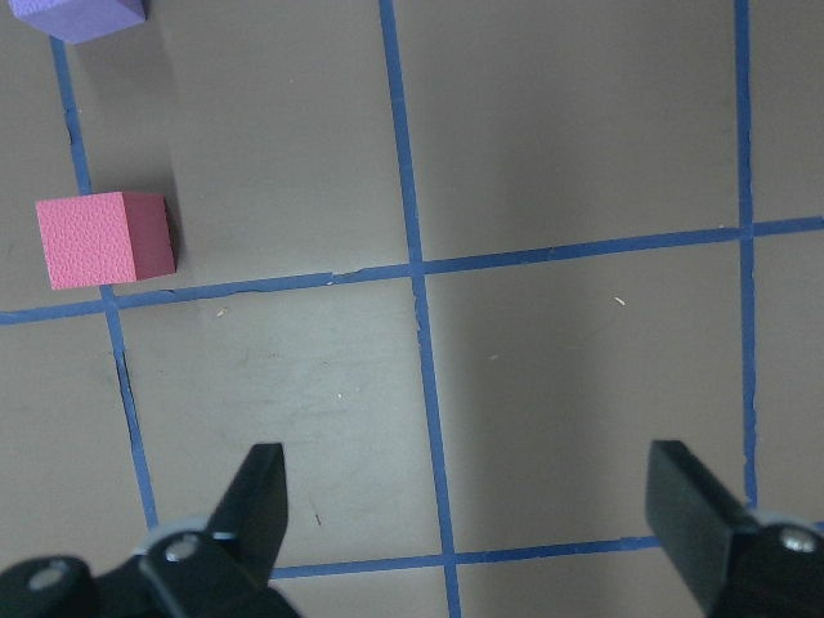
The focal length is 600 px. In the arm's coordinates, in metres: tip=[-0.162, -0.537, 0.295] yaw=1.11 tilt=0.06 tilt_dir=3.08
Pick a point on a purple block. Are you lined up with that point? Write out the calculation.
Purple block: pixel (70, 19)
Going straight down, the gripper lands at: (456, 300)
Error right in the image ≈ -0.251 m
Error up in the image ≈ 0.195 m
Image right, in the arm's axes = (cos(yaw), sin(yaw)) = (cos(1.11), sin(1.11)) = (0.445, 0.896)
Image up, in the arm's axes = (-sin(yaw), cos(yaw)) = (-0.896, 0.445)
Move = error right · image right + error up · image up = -0.251 · (0.445, 0.896) + 0.195 · (-0.896, 0.445) = (-0.286, -0.138) m
New position = tip + move = (-0.162, -0.537) + (-0.286, -0.138) = (-0.448, -0.675) m
Distance to move = √((-0.286)² + (-0.138)²) = 0.318 m
Lined up (within 0.02 m)? 0.318 ≥ 0.02, so no
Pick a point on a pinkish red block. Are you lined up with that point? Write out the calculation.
Pinkish red block: pixel (104, 237)
Going straight down, the gripper lands at: (456, 300)
Error right in the image ≈ -0.230 m
Error up in the image ≈ 0.053 m
Image right, in the arm's axes = (cos(yaw), sin(yaw)) = (cos(1.11), sin(1.11)) = (0.445, 0.896)
Image up, in the arm's axes = (-sin(yaw), cos(yaw)) = (-0.896, 0.445)
Move = error right · image right + error up · image up = -0.230 · (0.445, 0.896) + 0.053 · (-0.896, 0.445) = (-0.150, -0.182) m
New position = tip + move = (-0.162, -0.537) + (-0.150, -0.182) = (-0.312, -0.719) m
Distance to move = √((-0.150)² + (-0.182)²) = 0.236 m
Lined up (within 0.02 m)? 0.236 ≥ 0.02, so no
